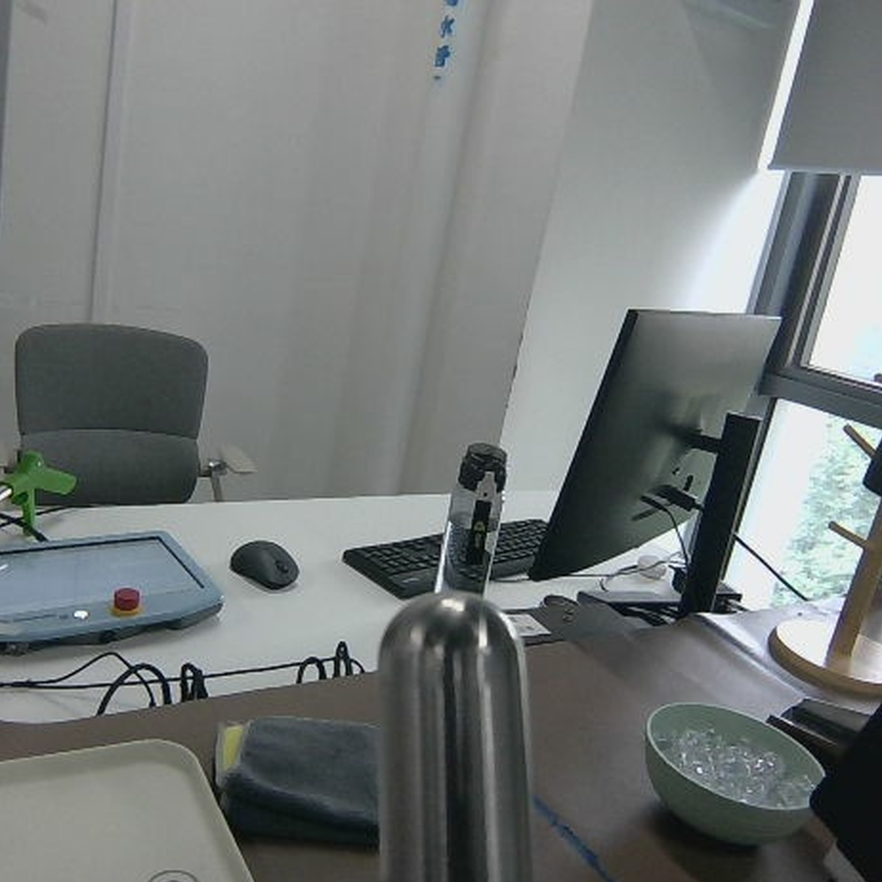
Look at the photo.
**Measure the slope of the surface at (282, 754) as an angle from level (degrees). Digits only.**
8

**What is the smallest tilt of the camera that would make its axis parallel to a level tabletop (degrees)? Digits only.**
14

